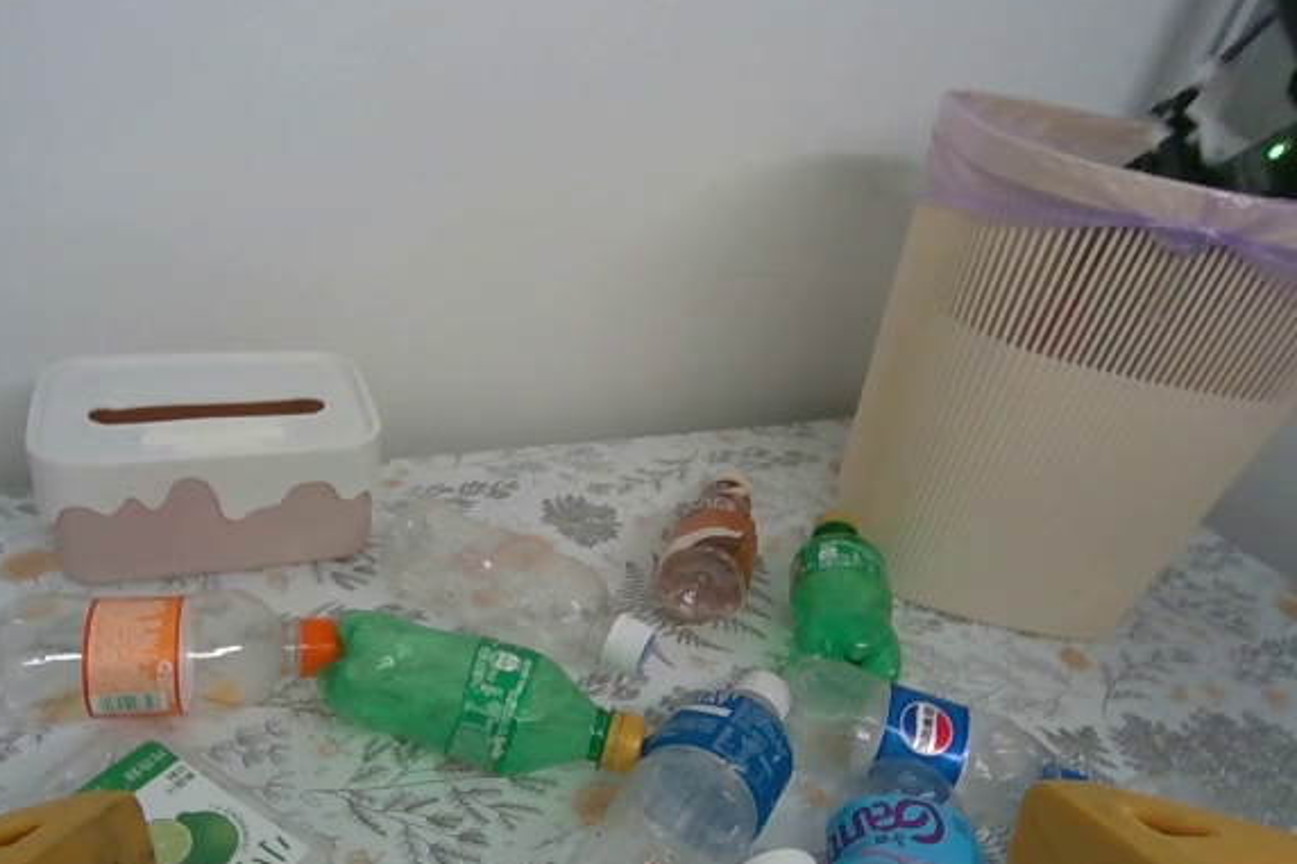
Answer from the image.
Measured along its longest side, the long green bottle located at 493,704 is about 15 cm.
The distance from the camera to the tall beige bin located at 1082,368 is 50 cm.
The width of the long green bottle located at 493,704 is 6 cm.
